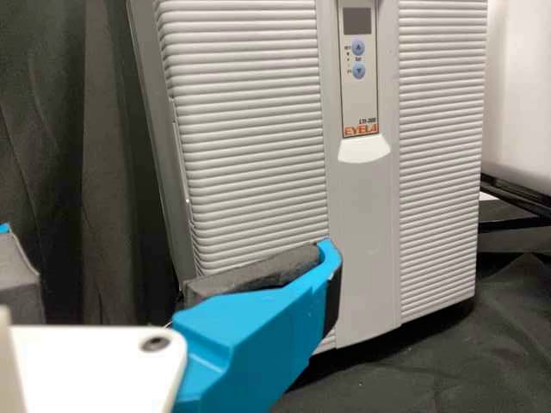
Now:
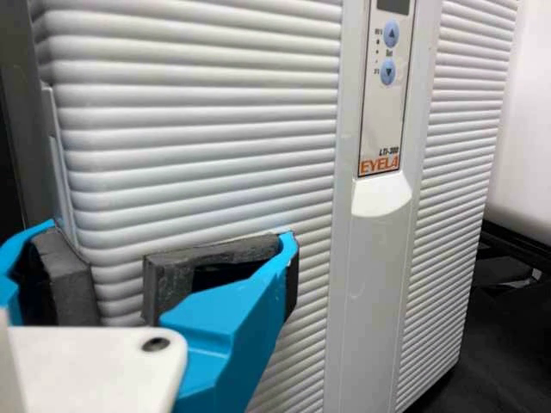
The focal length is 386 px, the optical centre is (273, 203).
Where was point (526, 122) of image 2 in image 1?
[515, 94]
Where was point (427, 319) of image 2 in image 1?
[426, 248]
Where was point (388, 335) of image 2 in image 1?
[385, 252]
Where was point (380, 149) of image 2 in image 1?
[360, 119]
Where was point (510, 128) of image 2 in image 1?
[507, 97]
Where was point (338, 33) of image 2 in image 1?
[316, 53]
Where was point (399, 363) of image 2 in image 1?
[399, 277]
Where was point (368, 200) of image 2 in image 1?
[352, 153]
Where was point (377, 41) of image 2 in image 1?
[347, 53]
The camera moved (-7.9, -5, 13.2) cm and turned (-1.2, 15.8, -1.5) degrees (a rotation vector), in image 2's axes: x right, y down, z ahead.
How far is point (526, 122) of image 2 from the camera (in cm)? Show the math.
In image 1: (515, 94)
Lens distortion: small
With the camera's turn undone = (515, 94) rotated by (1.2, -15.8, 1.5) degrees = (389, 103)
Disparity in x = 389 - 526 = -137 px
Pixels from centre = 389 - 273 = 116 px
Depth = (focal length · move right - pixels from centre · move ahead) / disparity = (386 · (-7.9) - 116 · 13.2) / (-137) = (-3049.4 - 1531.2) / (-137) = -4580.6 / (-137) = 33.4 cm
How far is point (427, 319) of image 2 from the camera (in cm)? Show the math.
In image 1: (426, 248)
Lens distortion: small
With the camera's turn undone = (426, 248) rotated by (1.2, -15.8, 1.5) degrees = (311, 239)
Disparity in x = 311 - 427 = -116 px
Pixels from centre = 311 - 273 = 38 px
Depth = (focal length · move right - pixels from centre · move ahead) / disparity = (386 · (-7.9) - 38 · 13.2) / (-116) = (-3049.4 - 501.6) / (-116) = -3551 / (-116) = 30.6 cm
